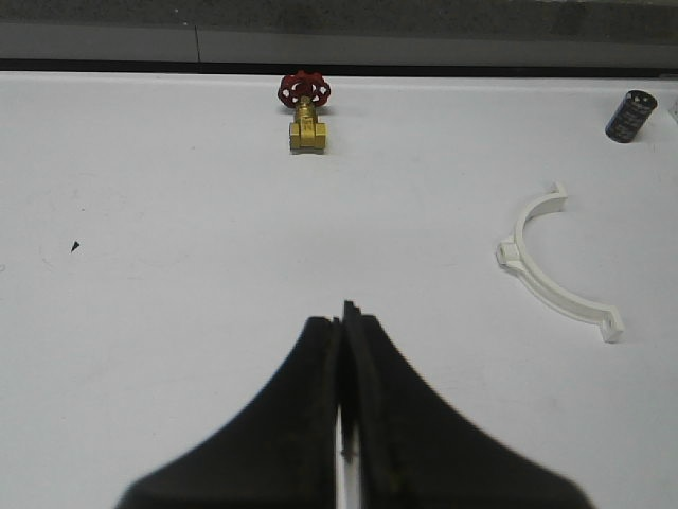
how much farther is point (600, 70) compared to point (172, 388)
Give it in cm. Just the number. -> 27.3
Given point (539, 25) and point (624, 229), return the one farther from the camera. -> point (539, 25)
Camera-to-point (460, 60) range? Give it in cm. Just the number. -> 58.8
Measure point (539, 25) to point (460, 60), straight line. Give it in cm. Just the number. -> 8.8
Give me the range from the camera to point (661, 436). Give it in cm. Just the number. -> 34.8
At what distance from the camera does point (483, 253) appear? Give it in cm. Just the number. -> 43.5
